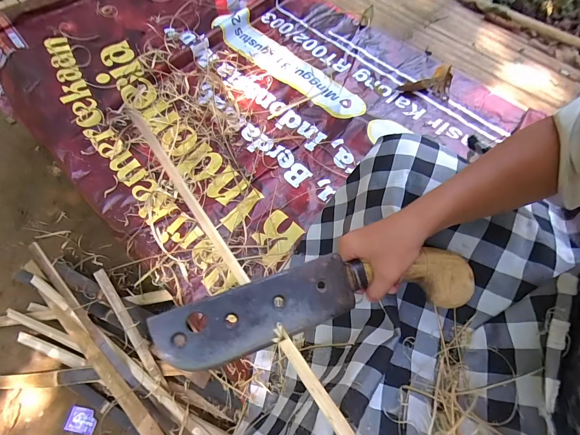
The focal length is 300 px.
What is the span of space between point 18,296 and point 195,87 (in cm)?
86.5

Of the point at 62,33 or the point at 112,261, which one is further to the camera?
the point at 112,261

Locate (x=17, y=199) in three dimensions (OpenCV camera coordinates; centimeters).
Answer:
(-103.5, -6.8, 115.2)

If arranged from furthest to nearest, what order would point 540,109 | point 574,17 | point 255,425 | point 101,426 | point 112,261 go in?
point 574,17
point 112,261
point 101,426
point 540,109
point 255,425

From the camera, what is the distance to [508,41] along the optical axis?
0.830 metres

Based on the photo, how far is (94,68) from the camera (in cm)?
80.4

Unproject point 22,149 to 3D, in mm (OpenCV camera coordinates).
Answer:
(-1083, -276, 1230)

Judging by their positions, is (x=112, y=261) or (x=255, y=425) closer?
(x=255, y=425)

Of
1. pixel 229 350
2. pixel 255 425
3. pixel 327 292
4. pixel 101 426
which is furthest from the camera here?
pixel 101 426

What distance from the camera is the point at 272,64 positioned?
79.9 centimetres

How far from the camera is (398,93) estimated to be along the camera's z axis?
0.764m

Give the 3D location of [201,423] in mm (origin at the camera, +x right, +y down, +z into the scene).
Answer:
(-201, 466, 686)

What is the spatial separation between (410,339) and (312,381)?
0.486ft

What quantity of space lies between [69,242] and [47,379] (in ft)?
1.452

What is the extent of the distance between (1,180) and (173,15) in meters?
0.942

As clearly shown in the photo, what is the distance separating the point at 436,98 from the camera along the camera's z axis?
758 mm

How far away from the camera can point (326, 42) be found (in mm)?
860

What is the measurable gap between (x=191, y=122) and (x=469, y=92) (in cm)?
69.4

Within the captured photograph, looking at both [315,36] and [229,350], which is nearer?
[229,350]

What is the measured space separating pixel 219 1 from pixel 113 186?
68.7 cm

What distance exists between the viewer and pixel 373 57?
839 mm

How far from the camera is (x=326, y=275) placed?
0.348 m

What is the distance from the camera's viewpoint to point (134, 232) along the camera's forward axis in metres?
0.633
